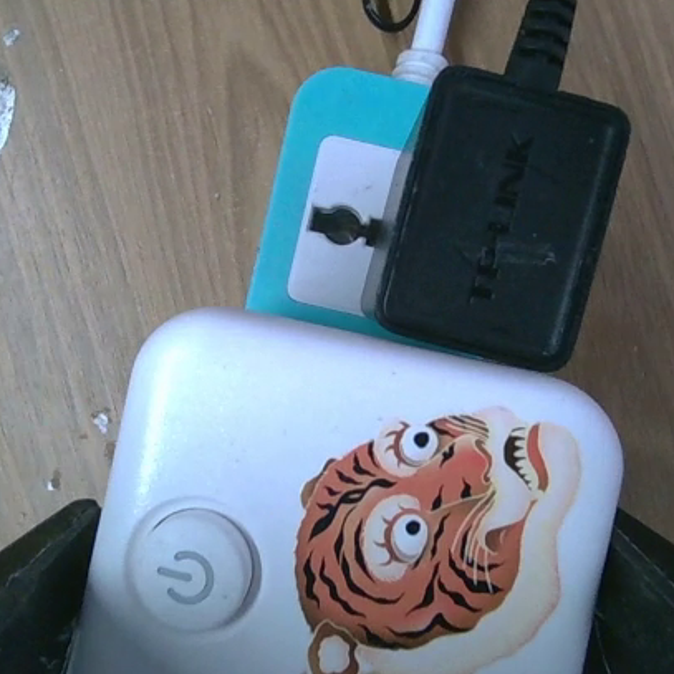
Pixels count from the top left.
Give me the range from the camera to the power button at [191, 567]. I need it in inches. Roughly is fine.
3 inches
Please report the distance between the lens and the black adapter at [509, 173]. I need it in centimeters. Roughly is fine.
8 centimeters
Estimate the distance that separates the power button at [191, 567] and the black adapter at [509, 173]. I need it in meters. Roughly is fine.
0.06 meters
